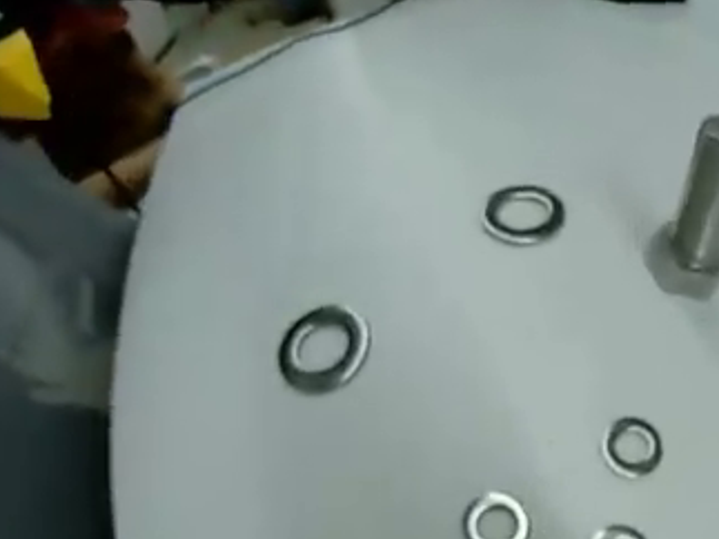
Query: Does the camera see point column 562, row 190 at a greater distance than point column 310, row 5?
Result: No
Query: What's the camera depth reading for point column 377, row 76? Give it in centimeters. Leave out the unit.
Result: 32.7
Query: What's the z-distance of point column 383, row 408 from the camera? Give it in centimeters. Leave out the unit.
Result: 15.1
